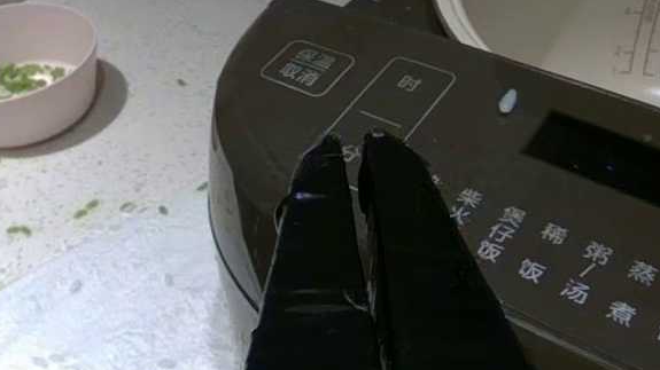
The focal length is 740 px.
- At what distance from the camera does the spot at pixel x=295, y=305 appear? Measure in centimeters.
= 9.4
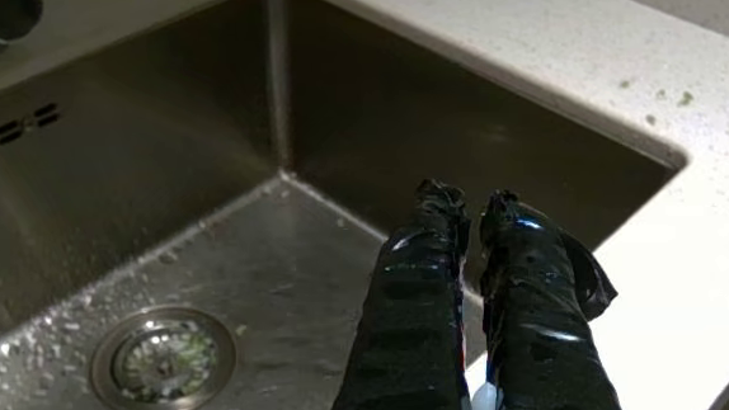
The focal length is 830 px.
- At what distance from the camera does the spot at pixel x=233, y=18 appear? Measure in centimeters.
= 72.8
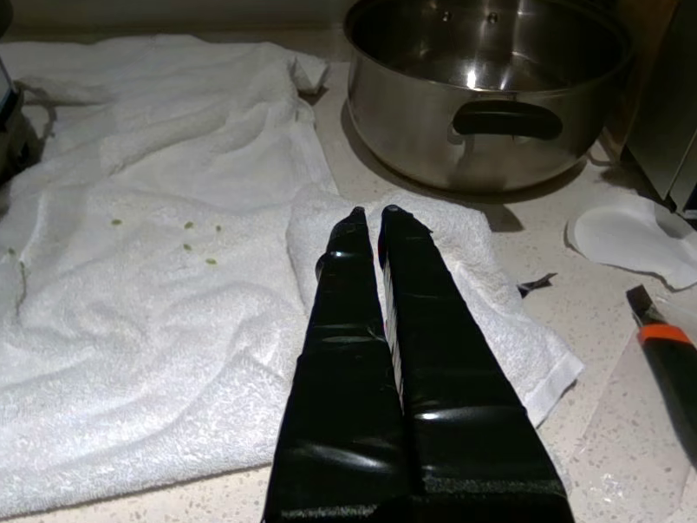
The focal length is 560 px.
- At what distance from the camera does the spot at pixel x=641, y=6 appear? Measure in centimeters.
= 49.3
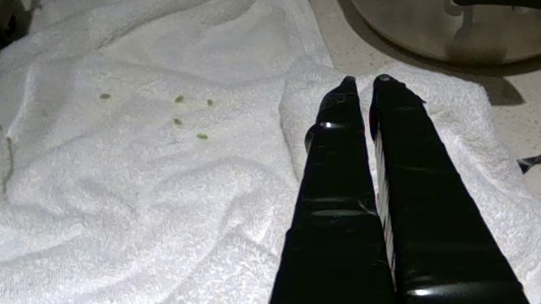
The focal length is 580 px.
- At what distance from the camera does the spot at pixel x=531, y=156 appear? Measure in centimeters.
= 41.3
